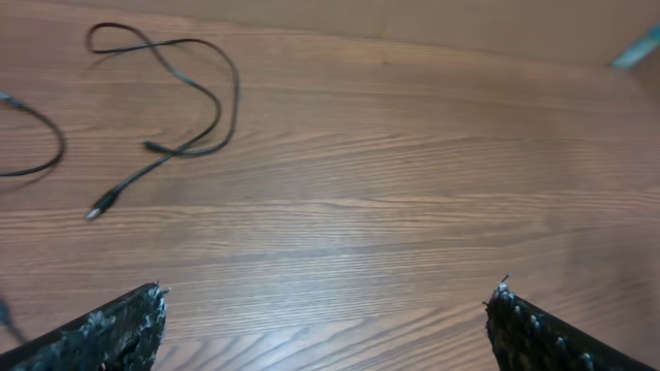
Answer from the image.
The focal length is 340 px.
Query: Does the TCP fall short of the small plug near (106,200) after 55 centimetres along its heading?
[A] Yes
[B] No
Result: [B]
Query: Is the small plug near (106,200) leftward or rightward of the gripper?
[A] left
[B] right
Result: [A]
